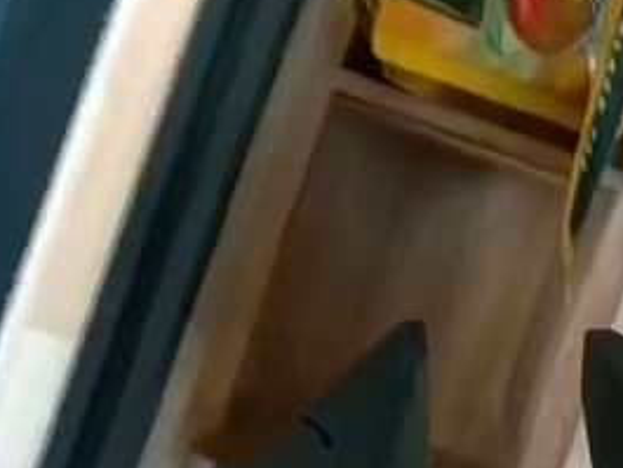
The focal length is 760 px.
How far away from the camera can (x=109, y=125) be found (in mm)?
201

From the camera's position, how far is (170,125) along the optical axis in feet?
0.604

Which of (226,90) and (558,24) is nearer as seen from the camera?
(558,24)

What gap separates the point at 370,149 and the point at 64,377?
9.3 cm

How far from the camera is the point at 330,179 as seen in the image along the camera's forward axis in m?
0.191

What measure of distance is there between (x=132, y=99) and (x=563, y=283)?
115mm

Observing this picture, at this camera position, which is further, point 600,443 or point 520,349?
point 520,349

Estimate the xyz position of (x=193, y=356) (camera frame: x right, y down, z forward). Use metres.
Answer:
(-0.026, 0.028, 0.185)

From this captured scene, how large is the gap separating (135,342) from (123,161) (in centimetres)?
4.5

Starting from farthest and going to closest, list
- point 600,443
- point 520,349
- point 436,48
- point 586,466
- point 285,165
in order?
1. point 586,466
2. point 520,349
3. point 285,165
4. point 436,48
5. point 600,443

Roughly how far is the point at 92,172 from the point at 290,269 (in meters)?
0.055

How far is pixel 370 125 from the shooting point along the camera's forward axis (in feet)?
0.613

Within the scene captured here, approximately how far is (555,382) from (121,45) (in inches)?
5.28

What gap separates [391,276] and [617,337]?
0.100 metres

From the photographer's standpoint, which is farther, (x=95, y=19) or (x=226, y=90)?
(x=95, y=19)

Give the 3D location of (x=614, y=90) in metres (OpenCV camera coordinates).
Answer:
(0.058, -0.028, 0.138)

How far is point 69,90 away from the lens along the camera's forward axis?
1.707ft

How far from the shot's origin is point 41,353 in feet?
0.663

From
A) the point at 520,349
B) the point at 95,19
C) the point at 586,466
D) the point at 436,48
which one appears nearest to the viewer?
the point at 436,48

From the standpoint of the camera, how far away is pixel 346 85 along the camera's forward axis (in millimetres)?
151

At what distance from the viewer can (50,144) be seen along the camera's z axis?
0.523 m

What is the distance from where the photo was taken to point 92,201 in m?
0.201

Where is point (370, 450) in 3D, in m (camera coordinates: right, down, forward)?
(0.006, 0.020, 0.070)
